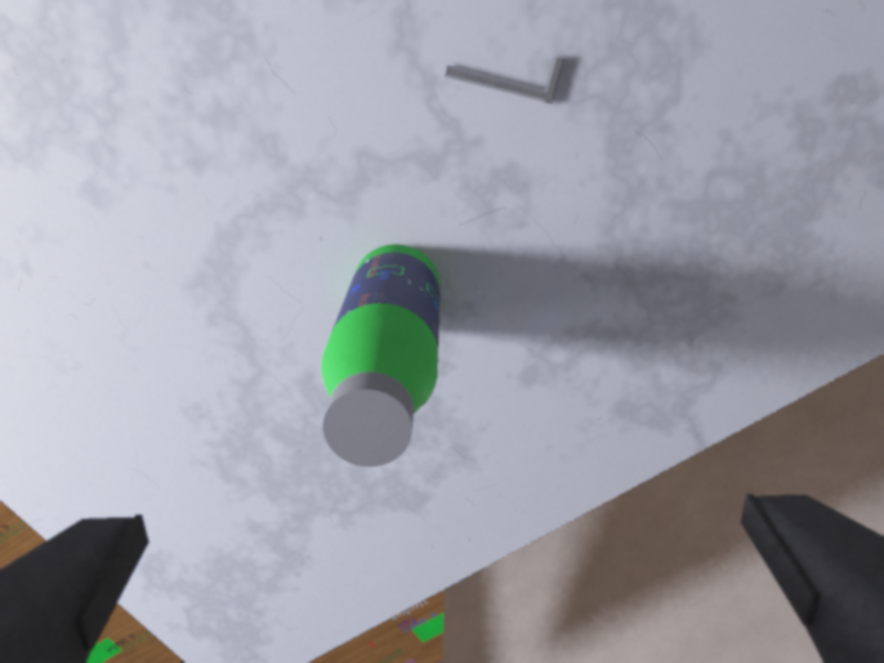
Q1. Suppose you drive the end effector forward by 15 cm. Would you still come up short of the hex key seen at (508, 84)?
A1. yes

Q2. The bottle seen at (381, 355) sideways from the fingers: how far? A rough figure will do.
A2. 2 cm to the left

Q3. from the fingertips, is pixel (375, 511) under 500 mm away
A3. yes

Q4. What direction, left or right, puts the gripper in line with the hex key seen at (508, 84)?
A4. right

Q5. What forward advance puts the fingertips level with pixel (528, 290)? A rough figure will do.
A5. roughly 26 cm

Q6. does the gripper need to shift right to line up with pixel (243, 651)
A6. no

